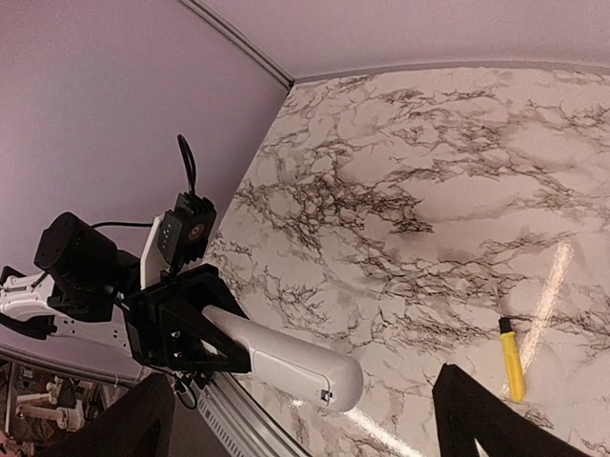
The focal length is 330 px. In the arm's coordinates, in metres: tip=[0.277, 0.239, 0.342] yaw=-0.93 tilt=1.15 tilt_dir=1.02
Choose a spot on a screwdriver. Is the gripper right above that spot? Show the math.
Screwdriver: at (507, 335)
Going straight down, the gripper lands at: (484, 382)
Offset right in the picture ≈ 0.039 m
Offset up in the picture ≈ 0.047 m
Picture right, in the arm's axes = (cos(yaw), sin(yaw)) = (cos(-0.93), sin(-0.93)) = (0.598, -0.802)
Picture up, in the arm's axes = (-sin(yaw), cos(yaw)) = (0.802, 0.598)
Move = offset right × picture right + offset up × picture up = 0.039 × (0.598, -0.802) + 0.047 × (0.802, 0.598) = (0.061, -0.003) m
Target = tip + move = (0.277, 0.239) + (0.061, -0.003) = (0.338, 0.236) m
Length of the move = √(0.061² + (-0.003)²) = 0.061 m
Lined up (within 0.02 m)? 0.061 ≥ 0.02, so no
